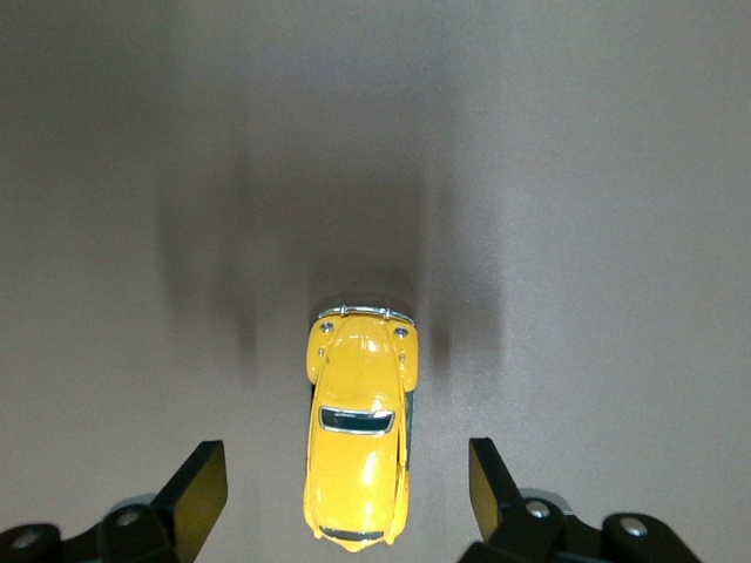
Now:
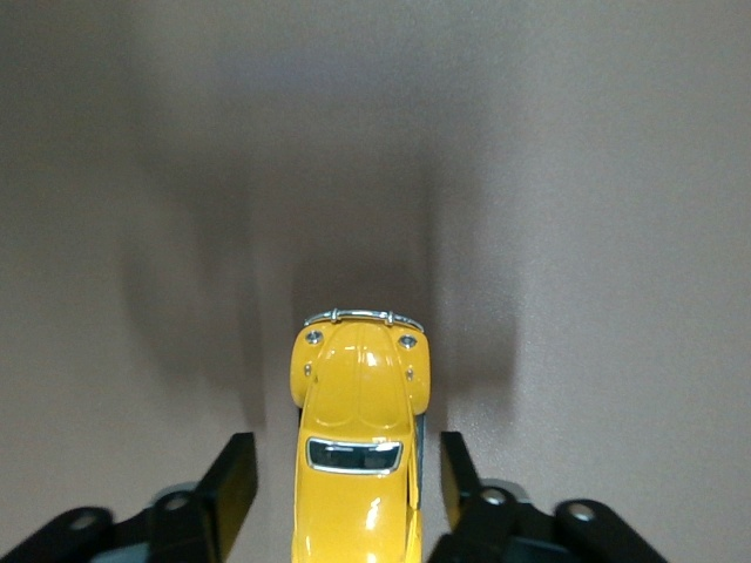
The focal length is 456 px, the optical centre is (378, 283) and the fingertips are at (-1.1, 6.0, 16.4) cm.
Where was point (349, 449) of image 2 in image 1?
[352, 415]
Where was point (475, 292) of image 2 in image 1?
[462, 287]
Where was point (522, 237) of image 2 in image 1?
[505, 243]
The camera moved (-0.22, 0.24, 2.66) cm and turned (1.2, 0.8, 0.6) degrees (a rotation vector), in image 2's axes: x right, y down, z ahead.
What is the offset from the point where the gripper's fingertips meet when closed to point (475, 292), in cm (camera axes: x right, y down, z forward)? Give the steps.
In image 1: (462, 287)
Lens distortion: small
Corrected for the turn = (462, 287) rotated by (-1.2, -0.8, -0.6) degrees = (456, 296)
Disparity in x = 456 - 475 = -19 px
Pixels from centre = 456 - 378 = 78 px
Depth = (focal length × move right - pixels from centre × move ahead) / disparity = (456 × (-0.22) - 78 × 2.66) / (-19) = (-100.32 - 207.48) / (-19) = -307.8 / (-19) = 16.2 cm
Right of the camera = (x - centre x) × depth / focal length = (475 - 378) × 16.2 / 456 = 3.4 cm
Down from the camera = (y - centre y) × depth / focal length = (292 - 283) × 16.2 / 456 = 0.3 cm
Offset = (right, down, depth) - fingertips = (3.4, 0.3, 16.2) - (-1.1, 6.0, 16.4) = (4.5, -5.7, -0.2) cm
Between the fingers? no
